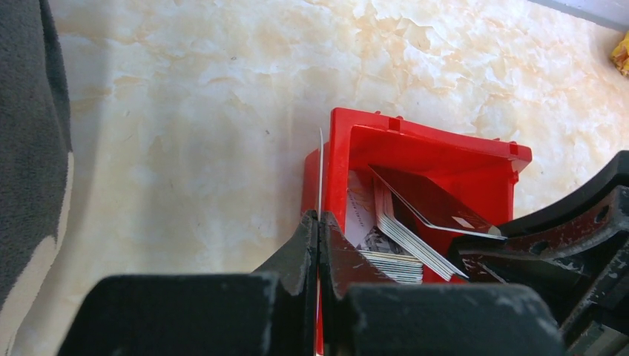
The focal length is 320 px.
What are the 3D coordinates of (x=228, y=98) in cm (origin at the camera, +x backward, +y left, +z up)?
(-22.3, 6.4, 5.6)

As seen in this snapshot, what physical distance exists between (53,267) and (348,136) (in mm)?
178

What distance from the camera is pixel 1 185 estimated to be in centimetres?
9.7

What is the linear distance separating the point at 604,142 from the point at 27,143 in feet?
1.631

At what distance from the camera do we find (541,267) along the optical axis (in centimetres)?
15.9

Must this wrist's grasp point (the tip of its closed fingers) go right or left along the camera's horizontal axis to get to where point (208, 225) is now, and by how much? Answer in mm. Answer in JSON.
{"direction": "left", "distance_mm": 72}

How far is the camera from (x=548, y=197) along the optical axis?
1.044 ft

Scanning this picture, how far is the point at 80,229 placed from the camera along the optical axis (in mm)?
183

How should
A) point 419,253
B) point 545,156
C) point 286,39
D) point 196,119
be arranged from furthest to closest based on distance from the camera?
point 545,156 > point 286,39 > point 196,119 > point 419,253

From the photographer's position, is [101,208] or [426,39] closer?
[101,208]

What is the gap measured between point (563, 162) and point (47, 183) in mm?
421

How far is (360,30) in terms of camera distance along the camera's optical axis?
270mm

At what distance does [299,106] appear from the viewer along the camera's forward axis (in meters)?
0.241

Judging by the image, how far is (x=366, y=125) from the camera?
16.4cm

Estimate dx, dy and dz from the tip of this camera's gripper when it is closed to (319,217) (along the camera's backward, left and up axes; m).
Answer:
(0.005, 0.000, 0.001)

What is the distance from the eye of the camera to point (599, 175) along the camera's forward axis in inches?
5.84

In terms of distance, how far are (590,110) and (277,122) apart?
368mm

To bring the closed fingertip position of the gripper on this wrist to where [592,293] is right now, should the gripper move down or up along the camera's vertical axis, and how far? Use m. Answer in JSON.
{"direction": "down", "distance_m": 0.030}

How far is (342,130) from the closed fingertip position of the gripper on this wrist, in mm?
45

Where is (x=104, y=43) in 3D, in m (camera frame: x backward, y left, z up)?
(-0.202, 0.137, 0.086)

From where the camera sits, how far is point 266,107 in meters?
0.232

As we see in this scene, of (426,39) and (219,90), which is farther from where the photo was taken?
(426,39)

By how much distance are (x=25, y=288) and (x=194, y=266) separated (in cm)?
8.6

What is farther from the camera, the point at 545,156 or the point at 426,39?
the point at 545,156

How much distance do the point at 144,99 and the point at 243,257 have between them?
12.1 centimetres

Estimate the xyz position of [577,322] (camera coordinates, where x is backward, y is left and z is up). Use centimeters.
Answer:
(-14.6, -11.9, -6.7)

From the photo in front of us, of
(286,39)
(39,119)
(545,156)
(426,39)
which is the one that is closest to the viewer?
(39,119)
